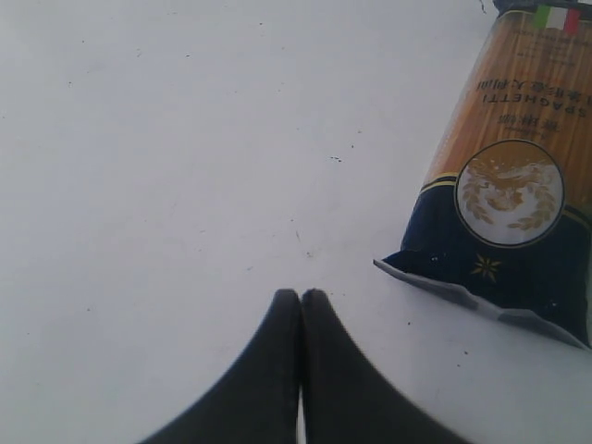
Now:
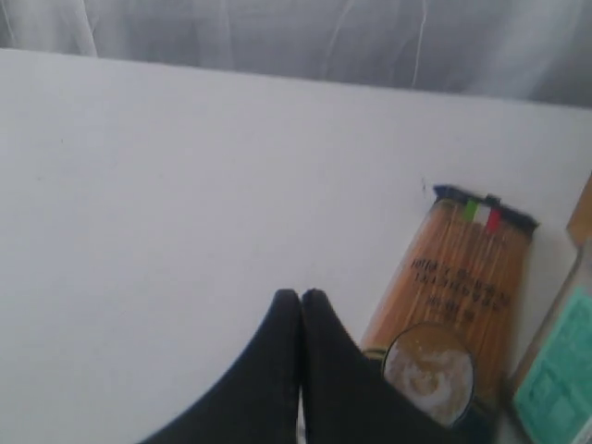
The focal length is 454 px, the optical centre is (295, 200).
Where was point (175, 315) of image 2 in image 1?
[231, 184]
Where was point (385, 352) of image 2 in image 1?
[456, 179]
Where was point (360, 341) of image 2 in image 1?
[427, 175]
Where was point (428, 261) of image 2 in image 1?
[496, 80]
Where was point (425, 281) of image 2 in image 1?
[494, 101]
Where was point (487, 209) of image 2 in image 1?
[563, 10]
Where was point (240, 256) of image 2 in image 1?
[286, 119]
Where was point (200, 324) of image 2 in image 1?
[257, 188]
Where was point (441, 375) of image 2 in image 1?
[524, 188]
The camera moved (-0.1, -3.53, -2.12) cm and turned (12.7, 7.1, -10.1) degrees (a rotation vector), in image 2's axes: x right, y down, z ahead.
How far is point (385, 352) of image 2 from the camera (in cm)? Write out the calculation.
Match in image 1: (456, 179)
Lens distortion: small
Corrected for the turn = (456, 179) rotated by (-12.7, -7.1, 10.1) degrees = (390, 303)
Shift in y = 303 - 352 = -49 px
Pixels from centre = 303 - 200 = 103 px
Depth = (focal length * move down - pixels from centre * move ahead) / shift = (454 * (-3.53) - 103 * (-2.12)) / (-49) = (-1602.62 - (-218.36)) / (-49) = -1384.26 / (-49) = 28.3 cm
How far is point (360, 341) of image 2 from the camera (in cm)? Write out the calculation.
Match in image 1: (427, 175)
Lens distortion: small
Corrected for the turn = (427, 175) rotated by (-12.7, -7.1, 10.1) degrees = (363, 294)
Shift in y = 294 - 341 = -47 px
Pixels from centre = 294 - 200 = 94 px
Depth = (focal length * move down - pixels from centre * move ahead) / shift = (454 * (-3.53) - 94 * (-2.12)) / (-47) = (-1602.62 - (-199.28)) / (-47) = -1403.34 / (-47) = 29.9 cm
